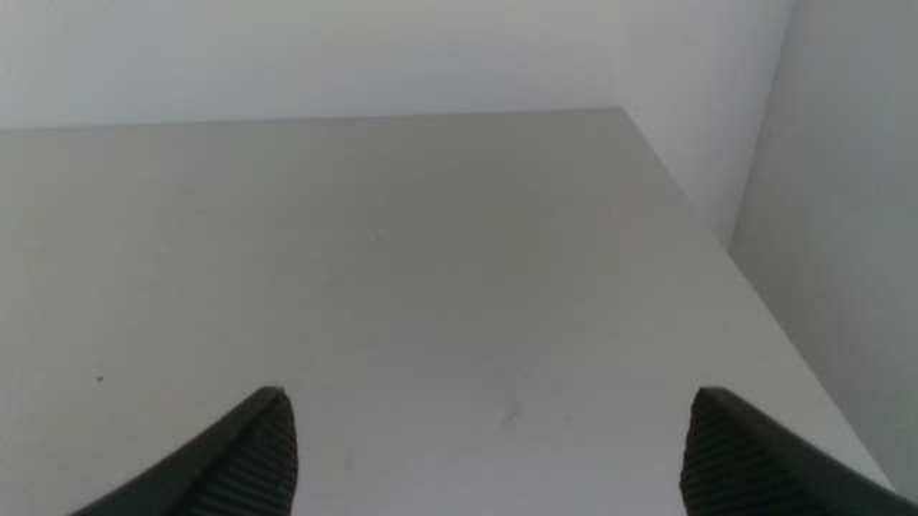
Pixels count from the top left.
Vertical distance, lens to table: 9 inches.
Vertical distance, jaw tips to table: 6 inches.
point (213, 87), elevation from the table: 1 inch.
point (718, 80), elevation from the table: 1 inch.
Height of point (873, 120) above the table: 2 inches.
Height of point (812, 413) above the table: 0 inches.
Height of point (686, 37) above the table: 3 inches.
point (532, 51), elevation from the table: 2 inches.
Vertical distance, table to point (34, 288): 0 inches.
